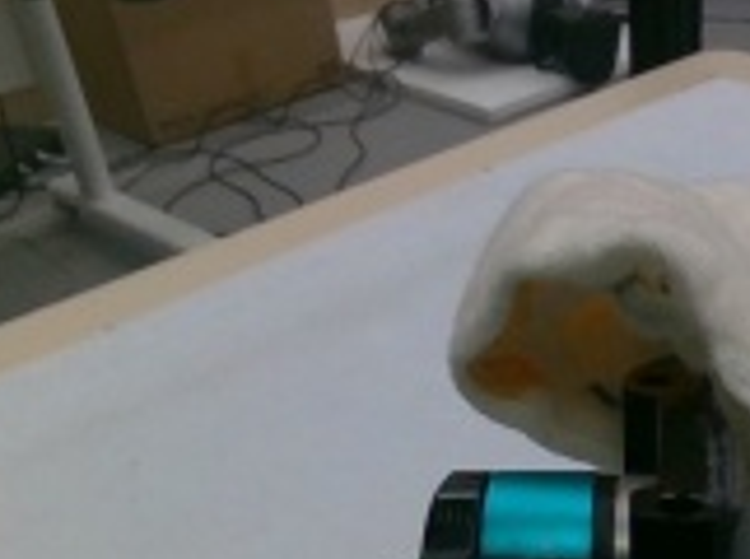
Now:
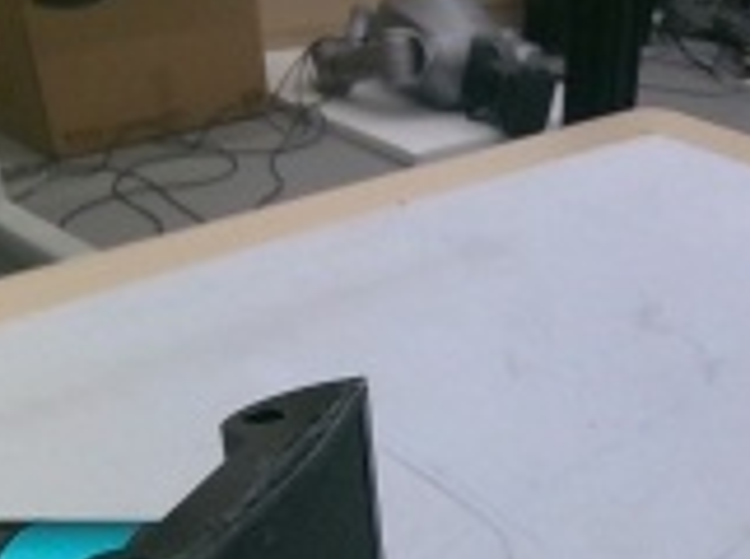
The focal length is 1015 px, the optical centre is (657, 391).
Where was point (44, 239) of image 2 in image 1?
[154, 226]
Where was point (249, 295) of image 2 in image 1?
[362, 268]
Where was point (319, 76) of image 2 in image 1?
[389, 41]
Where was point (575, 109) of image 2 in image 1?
[642, 57]
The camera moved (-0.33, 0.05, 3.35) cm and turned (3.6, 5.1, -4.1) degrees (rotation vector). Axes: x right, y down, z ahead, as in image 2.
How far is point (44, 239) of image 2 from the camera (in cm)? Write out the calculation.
Match in image 1: (154, 226)
Lens distortion: small
Without the rotation = (154, 226) rotated by (-3.6, -5.1, 4.1) degrees = (53, 244)
Disparity in x = 53 - 44 = 9 px, too small to triangulate
Depth: about 168.1 cm
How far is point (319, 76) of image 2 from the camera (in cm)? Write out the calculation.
Match in image 1: (389, 41)
Lens distortion: small
Without the rotation = (389, 41) rotated by (-3.6, -5.1, 4.1) degrees = (320, 81)
Disparity in y = 81 - 76 = 5 px, too small to triangulate
Depth: about 259.4 cm
